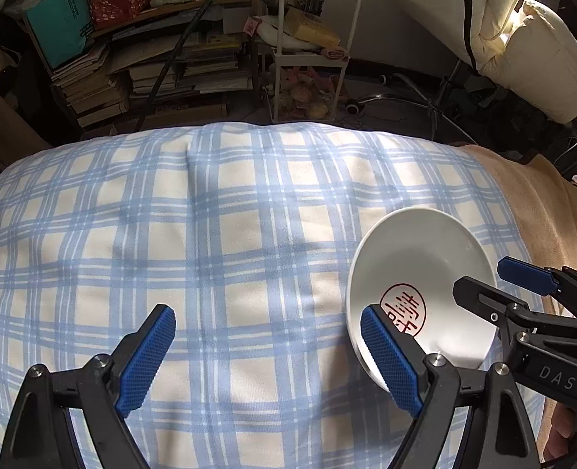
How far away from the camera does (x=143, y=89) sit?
2.109 feet

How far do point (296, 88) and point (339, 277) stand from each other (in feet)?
2.520

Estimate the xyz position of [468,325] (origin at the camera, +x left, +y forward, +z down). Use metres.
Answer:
(-0.137, 0.148, 0.067)

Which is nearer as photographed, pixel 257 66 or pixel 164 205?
pixel 164 205

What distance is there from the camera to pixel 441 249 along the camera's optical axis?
0.158 m

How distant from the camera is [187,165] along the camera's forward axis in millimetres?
204

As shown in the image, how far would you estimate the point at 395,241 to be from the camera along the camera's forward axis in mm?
154

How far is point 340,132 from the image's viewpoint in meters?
0.250

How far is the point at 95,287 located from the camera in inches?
5.69

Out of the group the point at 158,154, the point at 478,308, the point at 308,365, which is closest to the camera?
the point at 478,308

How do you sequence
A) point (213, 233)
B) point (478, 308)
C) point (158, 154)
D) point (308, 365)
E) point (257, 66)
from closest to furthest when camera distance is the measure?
point (478, 308), point (308, 365), point (213, 233), point (158, 154), point (257, 66)

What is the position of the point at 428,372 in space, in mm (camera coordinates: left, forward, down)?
(-47, 65, 44)

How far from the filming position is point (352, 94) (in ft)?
3.006

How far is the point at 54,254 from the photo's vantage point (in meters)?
0.150

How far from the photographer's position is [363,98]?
2.685 feet

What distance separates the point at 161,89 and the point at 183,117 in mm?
134

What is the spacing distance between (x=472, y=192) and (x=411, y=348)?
9.18 inches

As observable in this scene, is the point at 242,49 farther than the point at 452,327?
Yes

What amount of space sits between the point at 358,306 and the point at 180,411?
133mm

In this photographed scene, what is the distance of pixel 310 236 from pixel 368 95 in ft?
2.799

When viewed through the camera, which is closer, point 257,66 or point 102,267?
point 102,267

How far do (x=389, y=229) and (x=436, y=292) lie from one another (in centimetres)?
7.1

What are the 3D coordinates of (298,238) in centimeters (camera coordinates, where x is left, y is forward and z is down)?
(-0.7, 18.1, 0.3)
